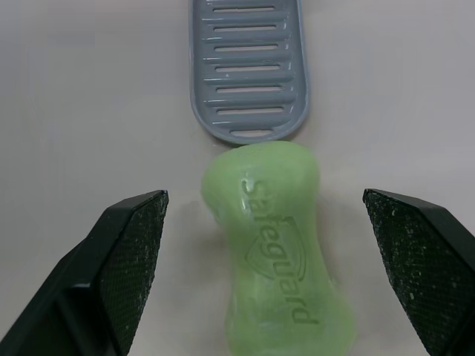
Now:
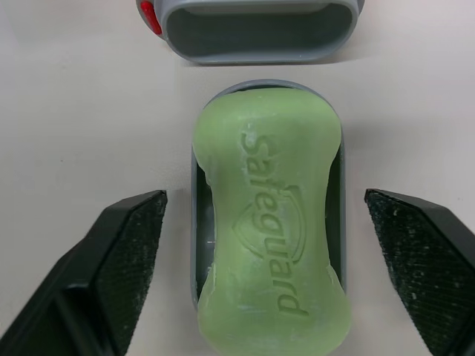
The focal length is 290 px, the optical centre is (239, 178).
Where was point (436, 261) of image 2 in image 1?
on the gripper
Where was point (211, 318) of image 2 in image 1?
moved
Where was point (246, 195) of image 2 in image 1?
moved
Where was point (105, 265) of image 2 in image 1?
on the gripper
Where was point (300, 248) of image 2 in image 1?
moved
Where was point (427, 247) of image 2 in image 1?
on the gripper
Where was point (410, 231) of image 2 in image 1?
on the gripper
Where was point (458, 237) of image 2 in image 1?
on the gripper
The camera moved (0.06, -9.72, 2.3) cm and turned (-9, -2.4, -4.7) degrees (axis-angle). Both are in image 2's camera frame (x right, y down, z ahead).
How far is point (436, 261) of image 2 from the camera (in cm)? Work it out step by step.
Same point in image 1: it moves with the camera, so can't triangulate
Depth ≈ 6.5 cm
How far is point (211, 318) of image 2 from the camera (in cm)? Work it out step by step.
Same point in image 1: it moved, so can't triangulate
Depth ≈ 8.6 cm
